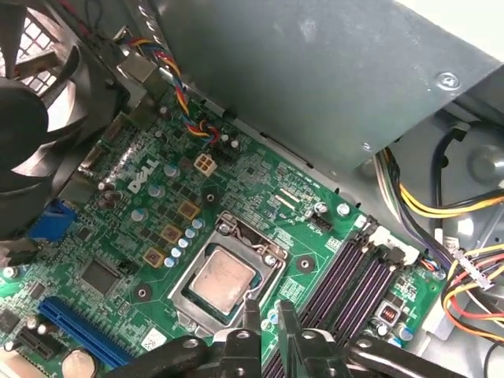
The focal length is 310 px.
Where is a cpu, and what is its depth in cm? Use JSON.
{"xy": [224, 283], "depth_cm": 19.3}
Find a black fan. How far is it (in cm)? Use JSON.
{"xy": [31, 119], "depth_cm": 12.0}
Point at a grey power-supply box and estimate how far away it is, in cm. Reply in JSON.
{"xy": [315, 71], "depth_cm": 11.4}
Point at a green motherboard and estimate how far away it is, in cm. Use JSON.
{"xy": [119, 235], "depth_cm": 20.4}
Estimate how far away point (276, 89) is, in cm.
14.7
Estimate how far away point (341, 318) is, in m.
0.19
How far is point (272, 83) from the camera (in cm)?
14.5
